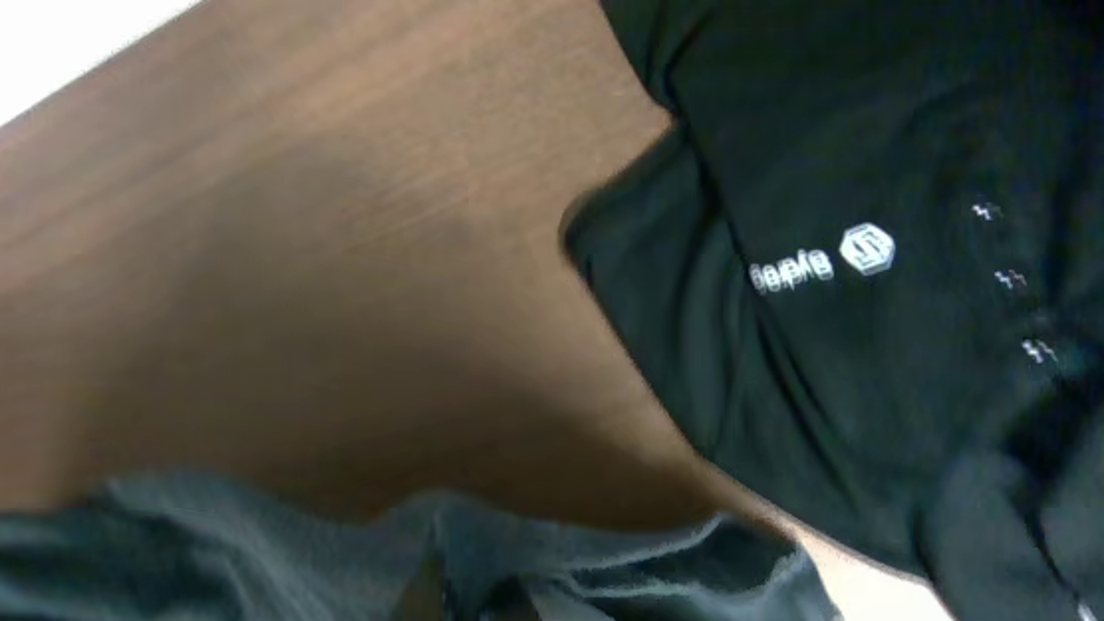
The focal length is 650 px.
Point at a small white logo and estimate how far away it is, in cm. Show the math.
Position in the image: (868, 248)
Endpoints: (867, 225), (867, 274)
Size in the image = 274 - 225 = 49 px
Actual size ≈ 2.7 cm
Depth = focal length × actual size / size in the image = 650 × 2.7 / 49 = 35.8 cm
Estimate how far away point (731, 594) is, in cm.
33.3
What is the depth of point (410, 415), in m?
0.439
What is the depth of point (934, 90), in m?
0.339
